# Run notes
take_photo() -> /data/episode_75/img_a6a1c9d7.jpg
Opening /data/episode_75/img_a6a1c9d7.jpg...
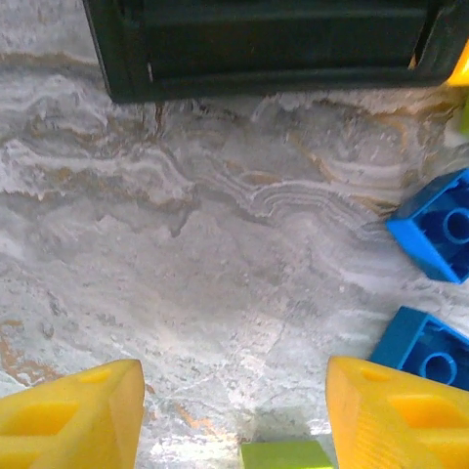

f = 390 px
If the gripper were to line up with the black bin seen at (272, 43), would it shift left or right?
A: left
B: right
B: right
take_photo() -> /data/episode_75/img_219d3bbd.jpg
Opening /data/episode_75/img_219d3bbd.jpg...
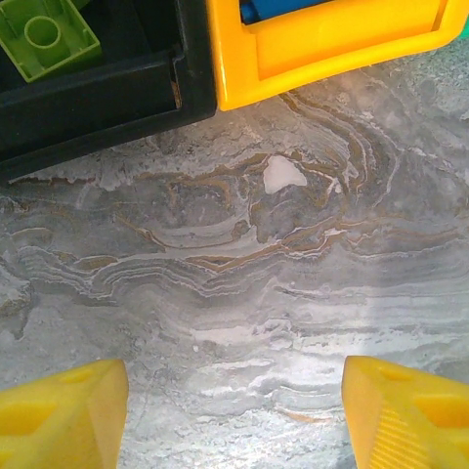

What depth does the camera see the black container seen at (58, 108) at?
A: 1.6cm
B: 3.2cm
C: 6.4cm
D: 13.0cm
D: 13.0cm
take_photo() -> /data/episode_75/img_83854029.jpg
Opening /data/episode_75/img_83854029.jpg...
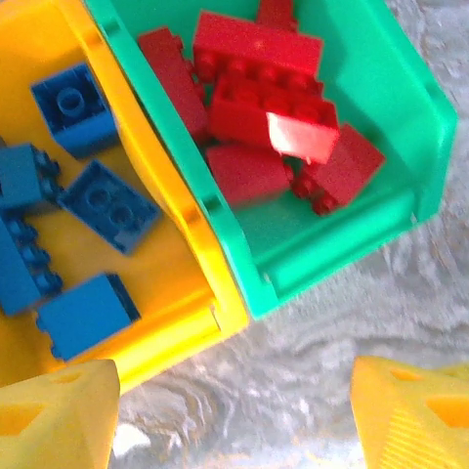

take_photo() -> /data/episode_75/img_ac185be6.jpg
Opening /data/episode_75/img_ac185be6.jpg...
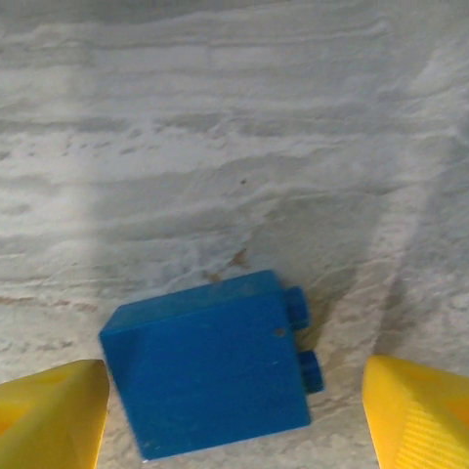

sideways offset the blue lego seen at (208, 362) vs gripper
left 0.5cm
